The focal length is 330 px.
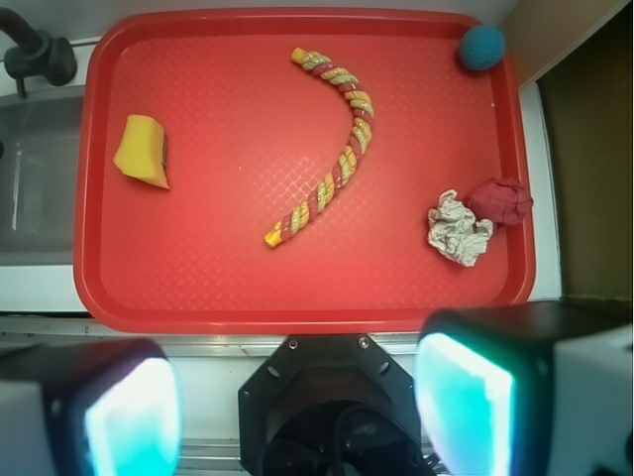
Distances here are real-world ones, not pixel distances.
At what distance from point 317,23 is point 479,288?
0.30 metres

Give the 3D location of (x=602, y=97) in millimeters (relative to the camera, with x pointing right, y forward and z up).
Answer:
(265, 254, 127)

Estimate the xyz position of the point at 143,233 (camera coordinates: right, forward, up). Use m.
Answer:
(-0.147, 0.300, 0.009)

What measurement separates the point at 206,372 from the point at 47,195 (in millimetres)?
238

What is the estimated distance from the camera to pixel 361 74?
1.040 ft

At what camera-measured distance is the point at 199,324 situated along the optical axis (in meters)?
0.28

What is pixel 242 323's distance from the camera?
0.28 metres

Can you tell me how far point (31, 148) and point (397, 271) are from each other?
391mm

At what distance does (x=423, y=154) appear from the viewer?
31.1cm

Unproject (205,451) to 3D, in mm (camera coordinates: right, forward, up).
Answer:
(-90, 296, -196)

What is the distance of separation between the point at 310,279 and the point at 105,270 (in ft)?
0.63

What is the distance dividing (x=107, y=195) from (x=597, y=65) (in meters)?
0.46

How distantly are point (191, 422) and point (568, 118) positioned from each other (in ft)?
1.53

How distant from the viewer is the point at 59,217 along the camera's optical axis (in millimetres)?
311

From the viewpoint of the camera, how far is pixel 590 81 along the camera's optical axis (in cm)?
26.4

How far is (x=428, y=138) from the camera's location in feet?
1.02

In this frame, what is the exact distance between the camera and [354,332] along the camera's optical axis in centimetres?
28.2

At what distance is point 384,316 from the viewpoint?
28.8cm
